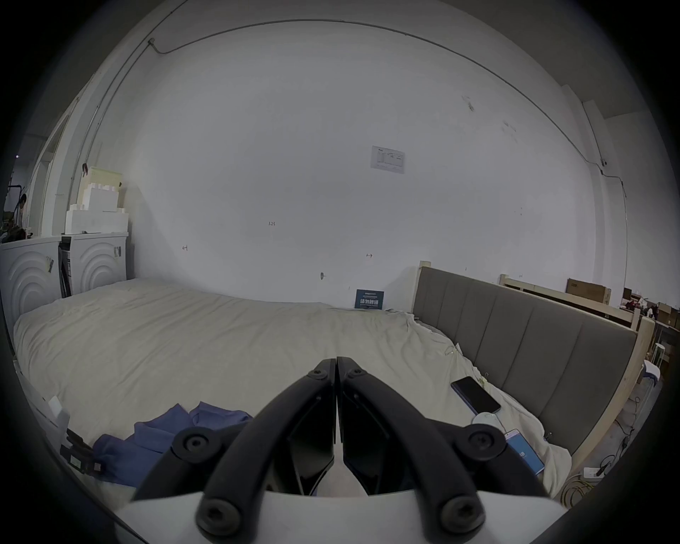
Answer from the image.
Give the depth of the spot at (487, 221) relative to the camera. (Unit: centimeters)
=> I'd estimate 125.2 centimeters.
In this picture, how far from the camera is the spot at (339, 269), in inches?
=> That's 48.2 inches.
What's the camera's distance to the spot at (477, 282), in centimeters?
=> About 64.2 centimeters from the camera.
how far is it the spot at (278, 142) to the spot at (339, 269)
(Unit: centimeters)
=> It comes to 91.8 centimeters.
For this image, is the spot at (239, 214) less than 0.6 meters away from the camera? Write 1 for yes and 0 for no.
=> 0
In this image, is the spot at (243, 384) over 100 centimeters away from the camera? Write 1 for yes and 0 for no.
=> 0
